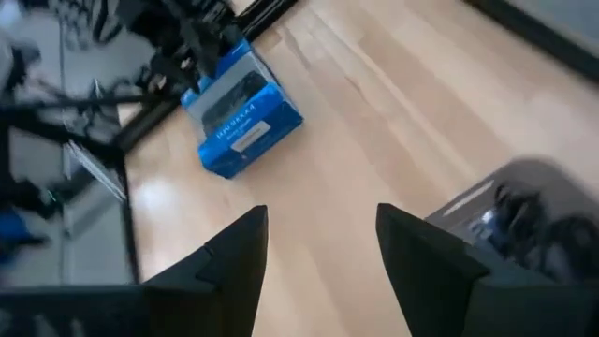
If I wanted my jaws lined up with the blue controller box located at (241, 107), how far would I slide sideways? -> Best guess: 104 mm to the left.
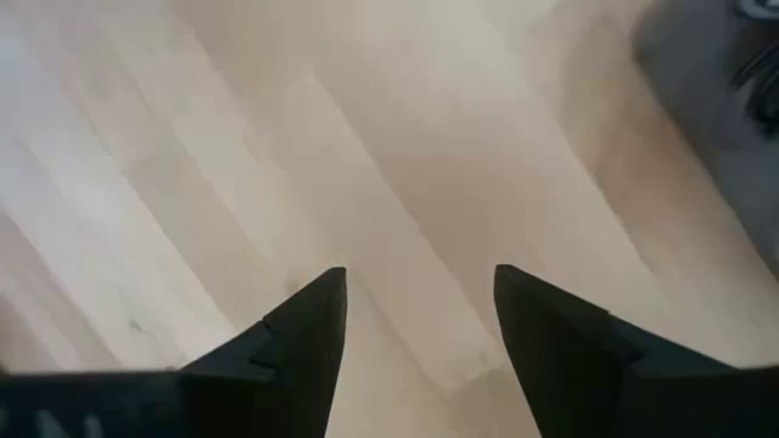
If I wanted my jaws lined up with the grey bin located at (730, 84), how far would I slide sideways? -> Best guess: 150 mm to the right.
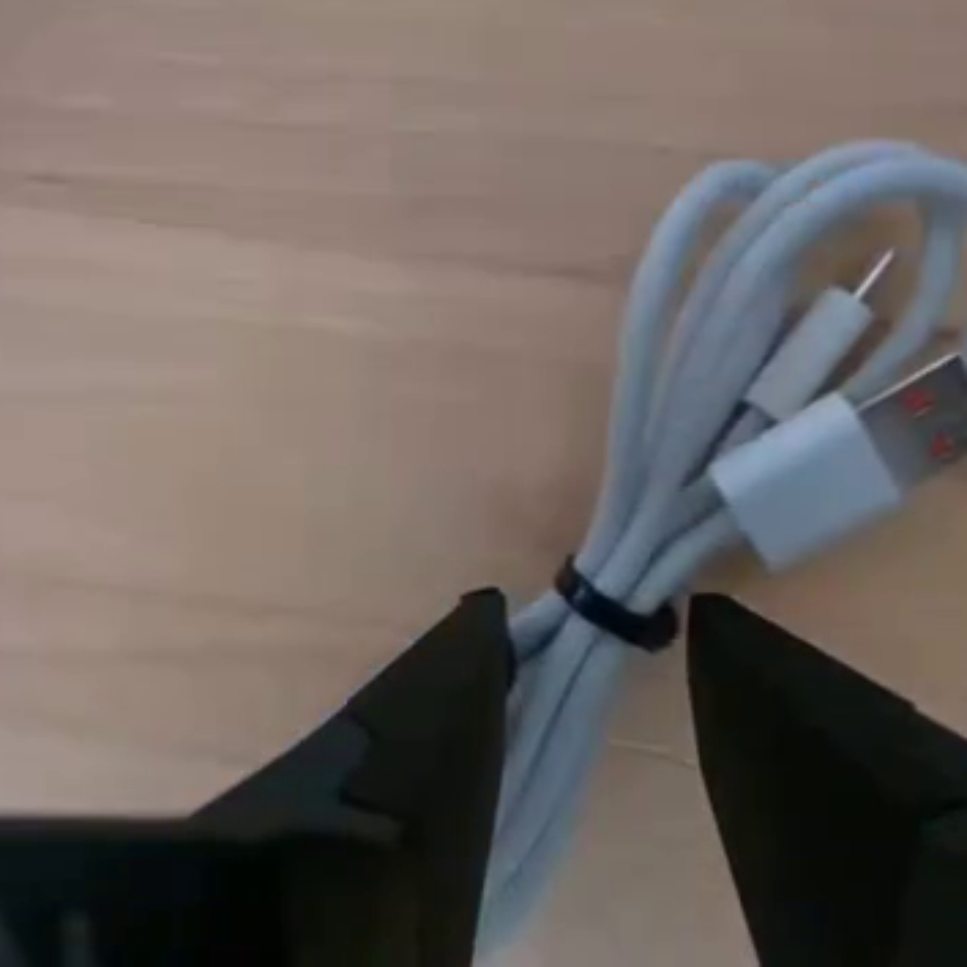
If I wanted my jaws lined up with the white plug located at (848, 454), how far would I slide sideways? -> Best guess: 23 mm to the right.
